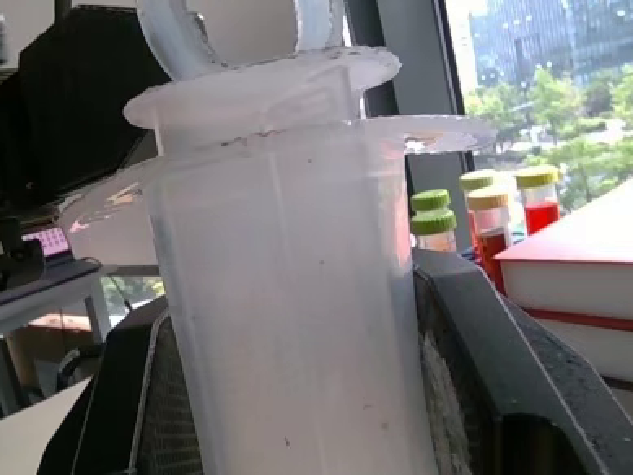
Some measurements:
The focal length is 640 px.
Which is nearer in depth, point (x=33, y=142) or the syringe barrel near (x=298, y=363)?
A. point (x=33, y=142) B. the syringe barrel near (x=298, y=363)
B. the syringe barrel near (x=298, y=363)
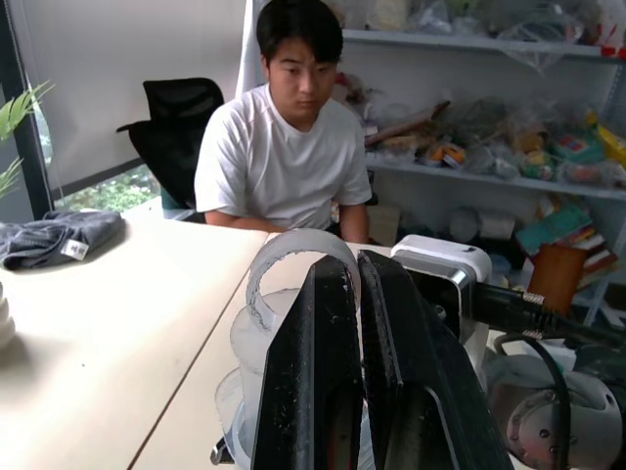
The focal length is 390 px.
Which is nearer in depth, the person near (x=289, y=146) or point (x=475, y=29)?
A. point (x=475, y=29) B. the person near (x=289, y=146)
B. the person near (x=289, y=146)
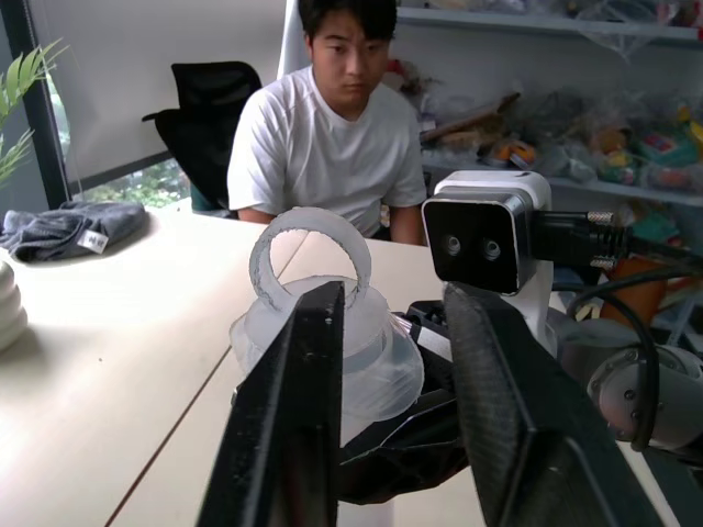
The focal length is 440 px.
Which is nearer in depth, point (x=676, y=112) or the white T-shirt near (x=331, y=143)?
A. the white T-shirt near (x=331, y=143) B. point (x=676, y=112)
A. the white T-shirt near (x=331, y=143)
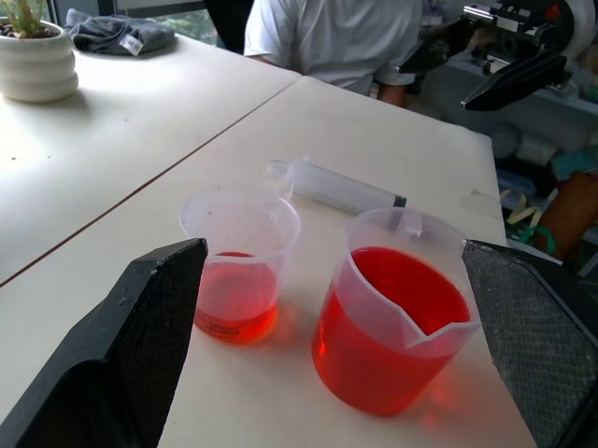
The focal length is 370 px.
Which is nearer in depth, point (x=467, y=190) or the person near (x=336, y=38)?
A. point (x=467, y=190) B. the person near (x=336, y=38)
A. point (x=467, y=190)
